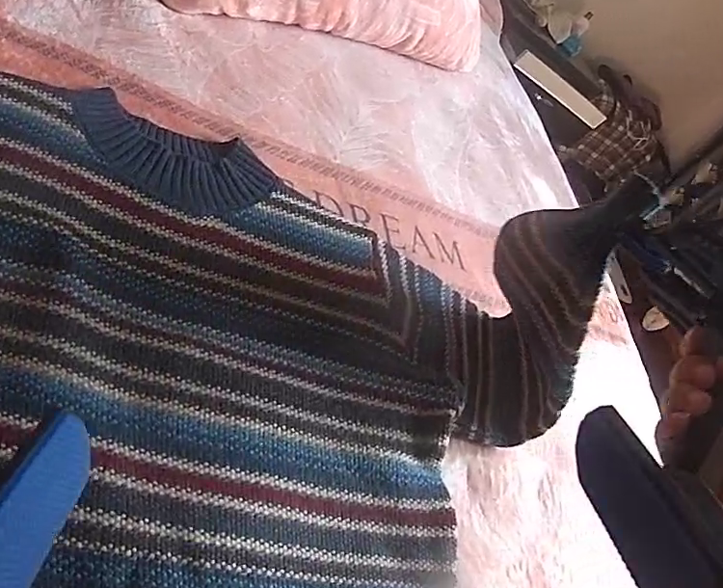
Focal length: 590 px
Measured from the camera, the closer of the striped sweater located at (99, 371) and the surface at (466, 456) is the striped sweater located at (99, 371).
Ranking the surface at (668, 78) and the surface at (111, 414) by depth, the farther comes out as the surface at (668, 78).
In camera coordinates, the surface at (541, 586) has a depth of 48.9 cm.
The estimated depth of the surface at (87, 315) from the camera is 34.6 cm.
